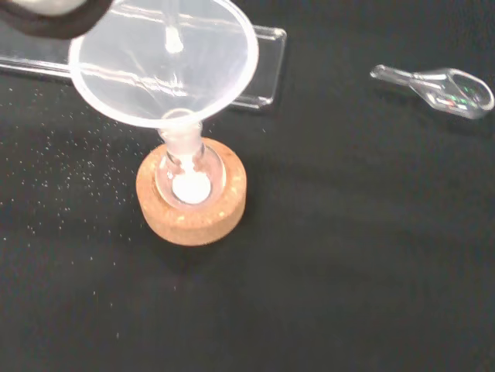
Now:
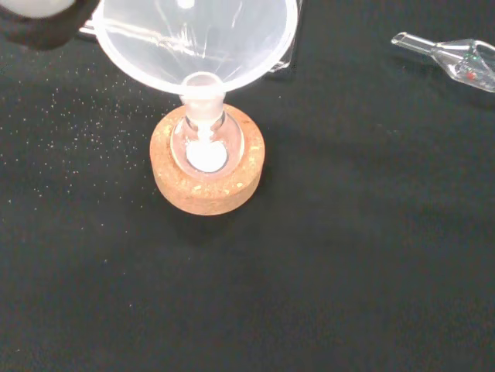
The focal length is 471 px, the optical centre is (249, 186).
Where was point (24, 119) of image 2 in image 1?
[20, 162]
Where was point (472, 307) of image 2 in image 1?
[459, 328]
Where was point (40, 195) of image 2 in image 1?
[33, 232]
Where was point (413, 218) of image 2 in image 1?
[396, 242]
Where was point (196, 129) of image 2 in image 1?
[177, 162]
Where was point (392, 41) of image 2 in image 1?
[371, 74]
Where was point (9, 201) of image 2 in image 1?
[4, 238]
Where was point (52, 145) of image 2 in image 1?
[46, 184]
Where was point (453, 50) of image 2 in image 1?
[431, 80]
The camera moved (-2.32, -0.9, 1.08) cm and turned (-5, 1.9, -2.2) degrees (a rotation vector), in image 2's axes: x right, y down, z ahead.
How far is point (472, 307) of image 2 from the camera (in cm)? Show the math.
Match in image 1: (459, 328)
Lens distortion: small
Corrected for the turn = (459, 328) rotated by (5, -1.9, 2.2) degrees = (431, 290)
Shift in x = 431 − 472 = -41 px
Pixels from centre = 431 − 249 = 182 px
Depth = (focal length × move right − pixels from centre × move ahead) ÷ shift = (471 × (-2.32) − 182 × 1.08) ÷ (-41) = (-1092.72 − 196.56) ÷ (-41) = -1289.28 ÷ (-41) = 31.4 cm
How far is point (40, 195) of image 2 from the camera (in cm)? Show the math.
Match in image 1: (33, 232)
Lens distortion: small
Corrected for the turn = (33, 232) rotated by (5, -1.9, 2.2) degrees = (14, 182)
Shift in x = 14 − 40 = -26 px
Pixels from centre = 14 − 249 = -235 px
Depth = (focal length × move right − pixels from centre × move ahead) ÷ shift = (471 × (-2.32) − (-235) × 1.08) ÷ (-26) = (-1092.72 − (-253.8)) ÷ (-26) = -838.92 ÷ (-26) = 32.3 cm
